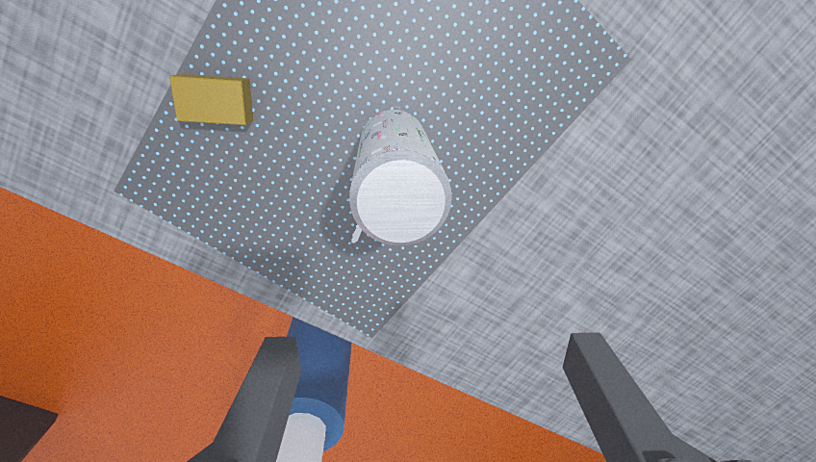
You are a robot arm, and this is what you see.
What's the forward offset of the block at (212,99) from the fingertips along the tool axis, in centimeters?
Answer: about 20.1 centimeters
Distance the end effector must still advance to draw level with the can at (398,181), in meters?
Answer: about 0.092 meters
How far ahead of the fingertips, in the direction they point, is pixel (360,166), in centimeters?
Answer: about 9.9 centimeters
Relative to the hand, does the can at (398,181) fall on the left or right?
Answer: left
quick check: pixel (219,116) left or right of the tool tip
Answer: left
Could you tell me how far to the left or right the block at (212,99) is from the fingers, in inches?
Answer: 5.6 inches left
